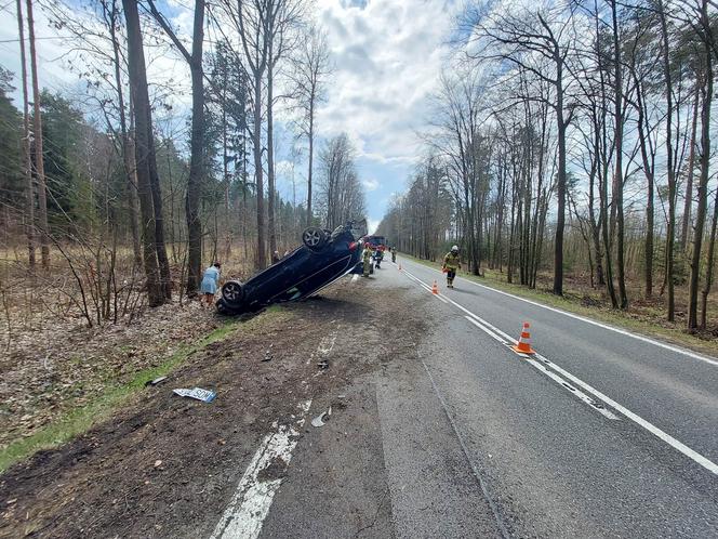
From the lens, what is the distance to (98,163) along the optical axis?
27.7 feet

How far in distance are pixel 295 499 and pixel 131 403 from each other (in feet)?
9.32

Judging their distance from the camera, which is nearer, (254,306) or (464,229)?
(254,306)

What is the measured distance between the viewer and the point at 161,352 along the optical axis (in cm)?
594

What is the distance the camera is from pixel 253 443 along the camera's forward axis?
110 inches

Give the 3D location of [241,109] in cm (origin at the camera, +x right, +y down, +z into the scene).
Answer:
(-639, -869, 1664)

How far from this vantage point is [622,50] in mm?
11664

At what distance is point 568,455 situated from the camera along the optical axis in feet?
8.81

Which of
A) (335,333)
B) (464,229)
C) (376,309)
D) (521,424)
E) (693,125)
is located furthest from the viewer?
(464,229)

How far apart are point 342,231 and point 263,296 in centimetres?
304

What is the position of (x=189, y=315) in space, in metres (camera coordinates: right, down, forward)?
(-4.76, 1.29, 8.59)

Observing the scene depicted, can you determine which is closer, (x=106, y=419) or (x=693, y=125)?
(x=106, y=419)

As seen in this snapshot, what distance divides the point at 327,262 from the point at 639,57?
14.3 meters

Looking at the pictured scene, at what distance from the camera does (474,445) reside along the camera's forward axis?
9.19ft

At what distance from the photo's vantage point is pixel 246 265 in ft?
66.9

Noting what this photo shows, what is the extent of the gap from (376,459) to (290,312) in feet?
19.2

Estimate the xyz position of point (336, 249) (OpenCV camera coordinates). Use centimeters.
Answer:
(-64, -58, 888)

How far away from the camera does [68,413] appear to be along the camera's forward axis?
3.82 meters

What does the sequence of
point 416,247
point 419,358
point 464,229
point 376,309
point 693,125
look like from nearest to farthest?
point 419,358 → point 376,309 → point 693,125 → point 464,229 → point 416,247

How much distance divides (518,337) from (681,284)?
24509 mm

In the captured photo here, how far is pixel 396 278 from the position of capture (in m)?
17.3

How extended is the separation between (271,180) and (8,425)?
15075 mm
